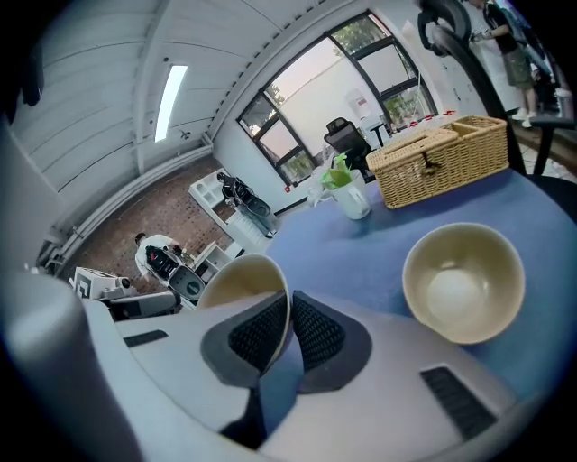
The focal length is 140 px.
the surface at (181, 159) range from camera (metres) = 2.31
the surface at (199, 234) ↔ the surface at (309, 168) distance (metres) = 2.88
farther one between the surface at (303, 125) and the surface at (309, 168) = surface at (309, 168)
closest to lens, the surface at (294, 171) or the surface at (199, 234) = surface at (199, 234)
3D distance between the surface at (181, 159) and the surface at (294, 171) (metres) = 2.64
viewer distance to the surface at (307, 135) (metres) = 2.52
